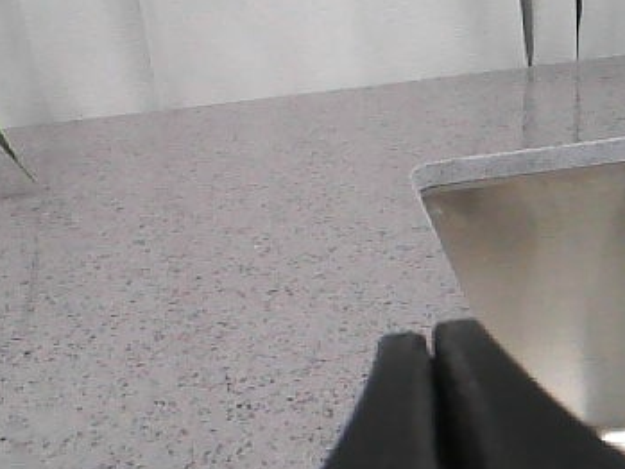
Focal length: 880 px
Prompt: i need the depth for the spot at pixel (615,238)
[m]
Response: Looks like 0.508 metres.

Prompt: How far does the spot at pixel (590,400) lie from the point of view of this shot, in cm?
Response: It's 55.5 centimetres away.

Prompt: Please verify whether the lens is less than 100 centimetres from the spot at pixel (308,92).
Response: Yes.

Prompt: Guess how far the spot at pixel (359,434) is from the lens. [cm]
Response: About 8.6 centimetres from the camera.

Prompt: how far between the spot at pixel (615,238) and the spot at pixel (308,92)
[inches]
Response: That's roughly 9.7 inches.

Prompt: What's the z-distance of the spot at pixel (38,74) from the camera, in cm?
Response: Its depth is about 62.3 centimetres.

